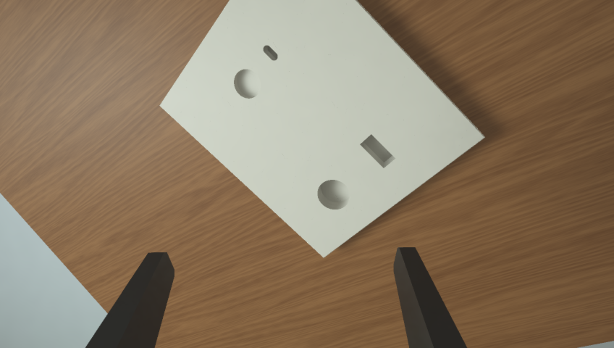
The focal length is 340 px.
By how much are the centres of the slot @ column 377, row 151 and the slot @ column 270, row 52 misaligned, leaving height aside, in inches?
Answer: 3.8
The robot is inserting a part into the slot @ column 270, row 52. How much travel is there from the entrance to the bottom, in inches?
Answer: 0.3
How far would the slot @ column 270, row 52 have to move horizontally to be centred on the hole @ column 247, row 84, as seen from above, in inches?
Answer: 1.1
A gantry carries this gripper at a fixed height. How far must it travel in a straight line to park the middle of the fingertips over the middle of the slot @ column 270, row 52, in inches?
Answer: 3.0
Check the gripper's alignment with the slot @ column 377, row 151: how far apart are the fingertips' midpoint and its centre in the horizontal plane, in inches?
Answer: 1.2
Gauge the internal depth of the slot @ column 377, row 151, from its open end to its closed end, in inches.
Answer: 0.4
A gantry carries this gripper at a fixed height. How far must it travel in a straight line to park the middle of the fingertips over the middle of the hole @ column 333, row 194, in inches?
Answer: 1.4
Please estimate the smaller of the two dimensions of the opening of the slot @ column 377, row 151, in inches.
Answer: 0.4
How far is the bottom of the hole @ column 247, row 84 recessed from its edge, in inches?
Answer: 0.2
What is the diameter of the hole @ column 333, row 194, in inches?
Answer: 1.0
